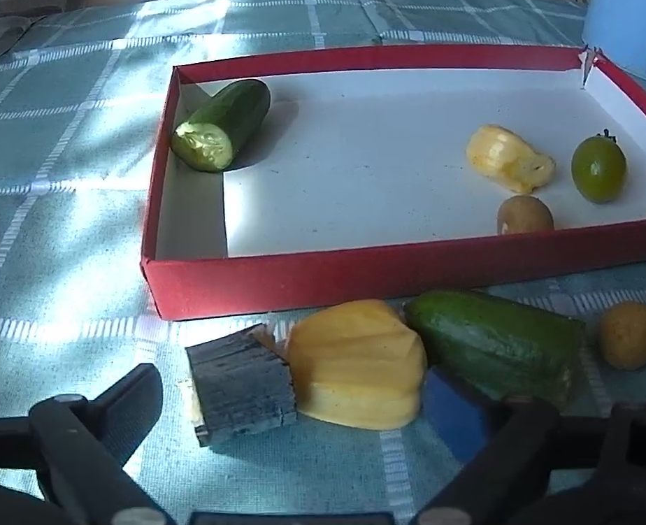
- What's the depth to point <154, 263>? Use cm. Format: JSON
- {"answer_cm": 18.2}
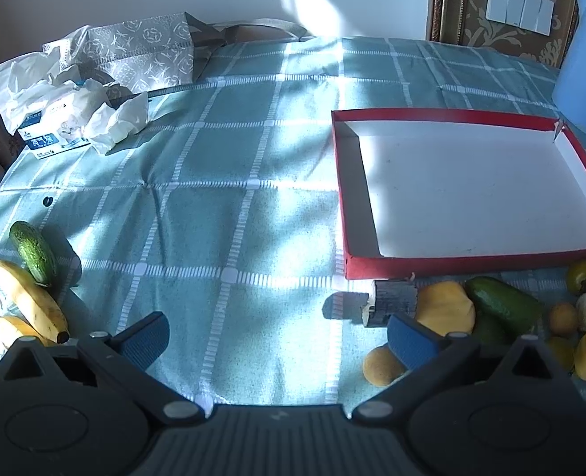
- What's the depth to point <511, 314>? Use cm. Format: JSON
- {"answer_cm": 20.0}
